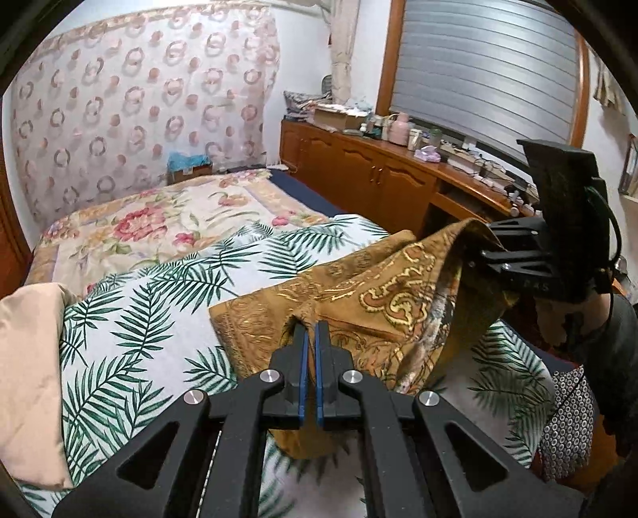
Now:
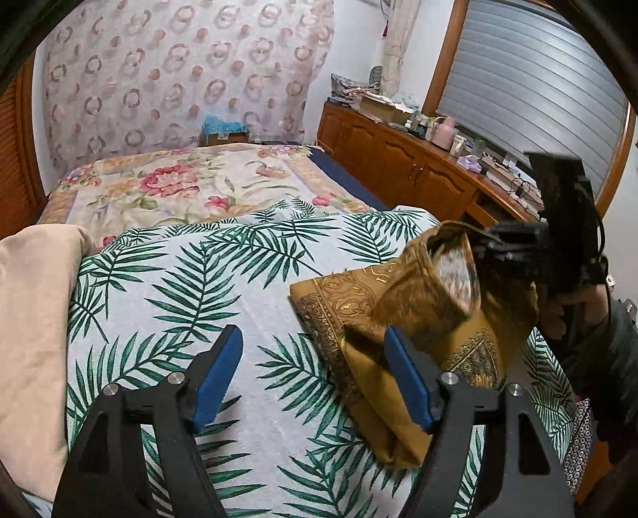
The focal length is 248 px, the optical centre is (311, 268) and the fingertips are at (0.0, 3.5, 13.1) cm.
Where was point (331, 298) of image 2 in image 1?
[237, 315]
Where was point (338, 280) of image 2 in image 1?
[246, 300]
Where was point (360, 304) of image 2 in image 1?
[258, 317]
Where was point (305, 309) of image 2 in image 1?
[217, 326]
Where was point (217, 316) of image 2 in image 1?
[157, 339]
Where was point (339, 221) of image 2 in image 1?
[261, 245]
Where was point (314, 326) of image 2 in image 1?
[223, 339]
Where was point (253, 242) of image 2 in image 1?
[186, 277]
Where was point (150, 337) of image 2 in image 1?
[114, 359]
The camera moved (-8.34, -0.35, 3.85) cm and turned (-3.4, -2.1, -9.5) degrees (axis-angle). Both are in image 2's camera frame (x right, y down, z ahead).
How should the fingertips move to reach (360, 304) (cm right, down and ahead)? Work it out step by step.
Same point in image 1: (258, 317)
Lens distortion: small
Corrected for the turn = (258, 317) rotated by (3.4, 2.1, 9.5) degrees = (262, 293)
Disparity in x = 262 - 360 = -98 px
Pixels from centre = 262 - 311 = -49 px
Depth = (focal length × move right - pixels from centre × move ahead) / disparity = (248 × (-8.34) - (-49) × 3.85) / (-98) = (-2068.32 - (-188.65)) / (-98) = -1879.67 / (-98) = 19.2 cm
Right of the camera ≈ 3.9 cm
Down from the camera ≈ 2.9 cm
Offset = (right, down, depth) - fingertips = (3.9, 2.9, 19.2) - (0.0, 3.5, 13.1) = (3.9, -0.6, 6.1) cm
Would closing now pinch that exact spot? no
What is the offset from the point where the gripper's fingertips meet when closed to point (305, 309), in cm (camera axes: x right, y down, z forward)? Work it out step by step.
Same point in image 1: (217, 326)
Lens distortion: too large to triangulate
Depth ≈ 18.6 cm
Right of the camera = (x - centre x) × depth / focal length = (305 - 311) × 18.6 / 248 = -0.5 cm
Down from the camera = (y - centre y) × depth / focal length = (309 - 268) × 18.6 / 248 = 3.1 cm
Offset = (right, down, depth) - fingertips = (-0.5, 3.1, 18.6) - (0.0, 3.5, 13.1) = (-0.5, -0.4, 5.5) cm
Would closing now pinch that exact spot? no
